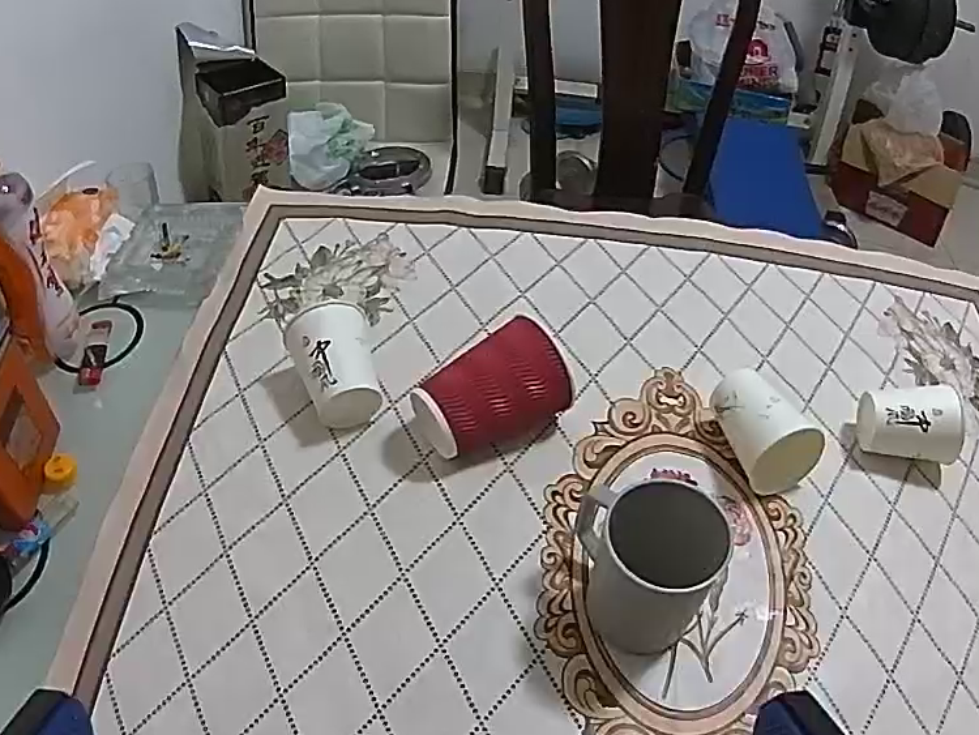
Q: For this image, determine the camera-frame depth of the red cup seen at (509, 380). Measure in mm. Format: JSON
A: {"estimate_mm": 607}
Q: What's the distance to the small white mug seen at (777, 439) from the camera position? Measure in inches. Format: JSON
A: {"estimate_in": 22.4}
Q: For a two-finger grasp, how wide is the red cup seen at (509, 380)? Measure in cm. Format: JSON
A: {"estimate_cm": 7.9}
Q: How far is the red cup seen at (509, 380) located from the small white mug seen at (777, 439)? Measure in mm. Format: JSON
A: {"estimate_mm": 213}
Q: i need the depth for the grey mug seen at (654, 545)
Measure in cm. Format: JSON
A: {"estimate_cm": 51.9}
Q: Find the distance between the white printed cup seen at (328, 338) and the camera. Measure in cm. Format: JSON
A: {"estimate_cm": 64.7}
